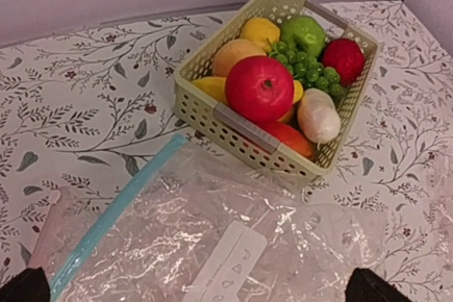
Input: Would you say the food @ (259, 85) is less than 45 centimeters from the gripper's fingertips?
Output: yes
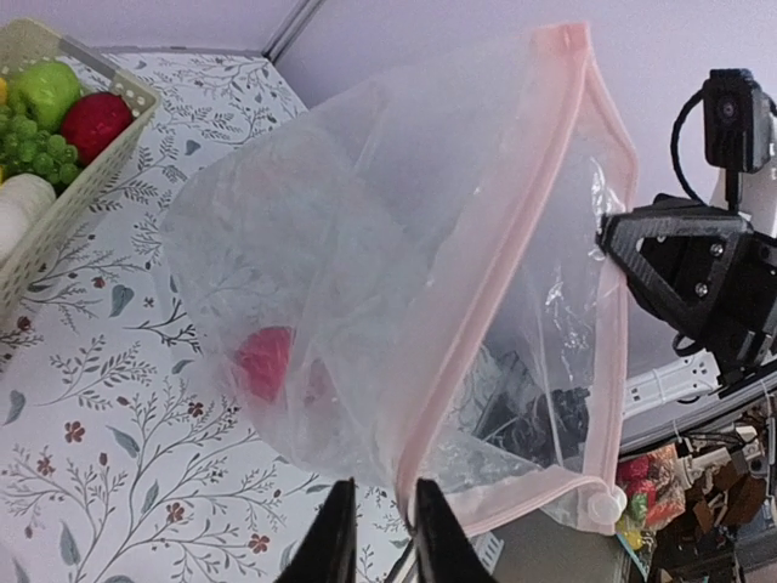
Input: Would you say the green fruit @ (46, 88) is less than 80 centimeters from the gripper's fingertips?
Output: yes
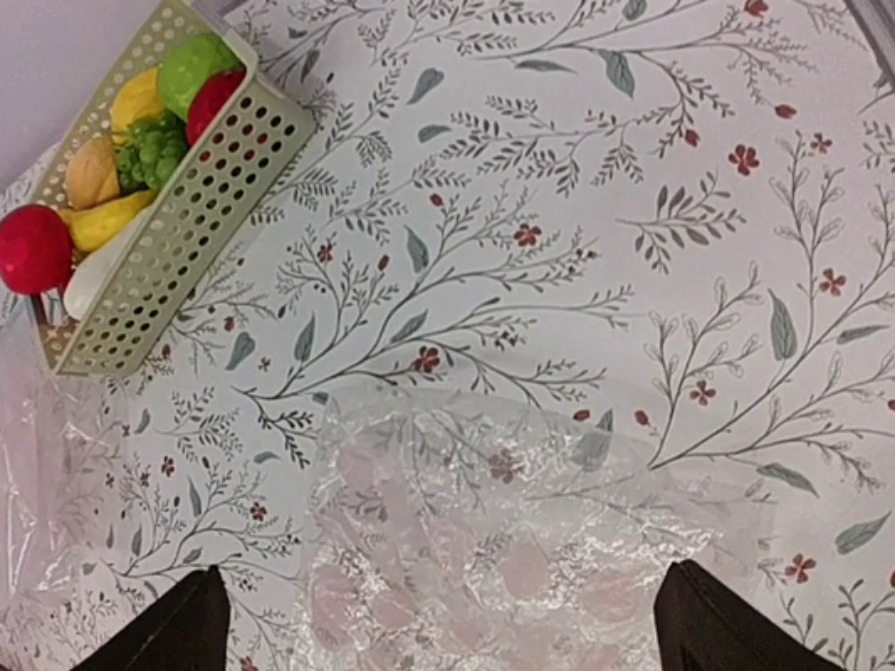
Input: Would you say the basket @ (261, 128) is less than 40 centimeters from the gripper's fingertips?
Output: yes
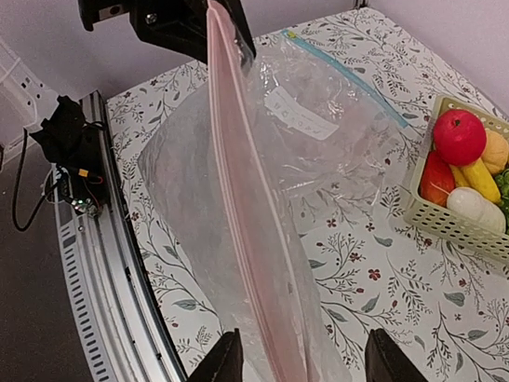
Input: Would you say the pale perforated basket @ (429, 216) is less than 50 centimeters from the gripper's fingertips?
Output: yes
